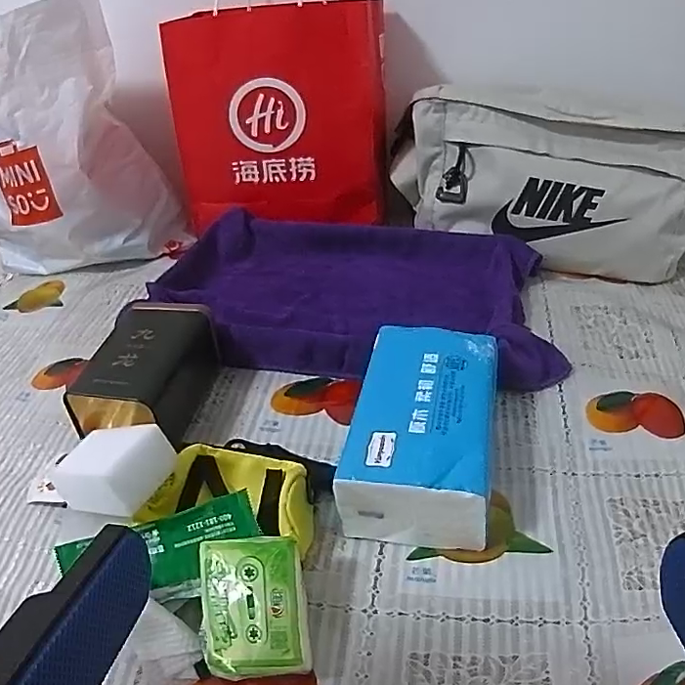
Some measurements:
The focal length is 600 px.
[request] To put the yellow pouch located at x=237, y=478 dead centre, is aiming the camera a bit more to the right the correct fix?
[reply] No.
[request] As a shutter curtain closes across the frame starting from the right, which is hidden last, the blue tissue pack located at x=424, y=433 or the white sponge located at x=121, y=467?
[reply] The white sponge.
[request] If the white sponge located at x=121, y=467 were shoved straight toward the yellow pouch located at x=237, y=478, which way would it slide in the camera's view, right or left?
[reply] Right.
[request] If the green wipes packet located at x=253, y=609 were shoved straight away from the blue tissue pack located at x=424, y=433, which way would it slide in the camera's view, right or left?
[reply] Left.
